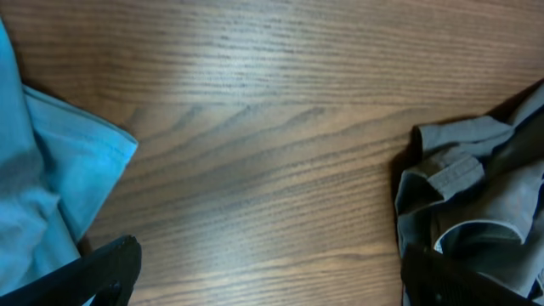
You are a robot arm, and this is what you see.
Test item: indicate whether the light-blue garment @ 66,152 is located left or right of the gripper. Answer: left
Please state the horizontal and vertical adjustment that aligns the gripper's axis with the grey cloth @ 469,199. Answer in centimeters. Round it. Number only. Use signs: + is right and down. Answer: (15, 5)
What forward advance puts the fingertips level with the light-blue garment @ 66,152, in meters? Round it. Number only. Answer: 0.06
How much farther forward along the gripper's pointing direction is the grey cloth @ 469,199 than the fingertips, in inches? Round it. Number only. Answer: 4
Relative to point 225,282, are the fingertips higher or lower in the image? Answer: higher
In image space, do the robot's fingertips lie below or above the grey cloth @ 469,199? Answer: below
